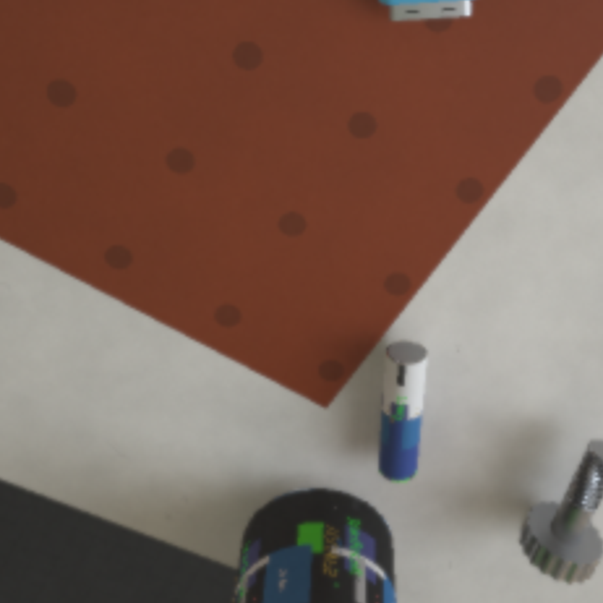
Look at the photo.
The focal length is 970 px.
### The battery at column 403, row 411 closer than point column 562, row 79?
no

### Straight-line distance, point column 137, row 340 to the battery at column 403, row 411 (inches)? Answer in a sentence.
The real-world distance between point column 137, row 340 and the battery at column 403, row 411 is approximately 4.8 inches.

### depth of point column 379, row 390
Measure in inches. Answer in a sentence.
Measured from the camera, point column 379, row 390 is 17.9 inches away.

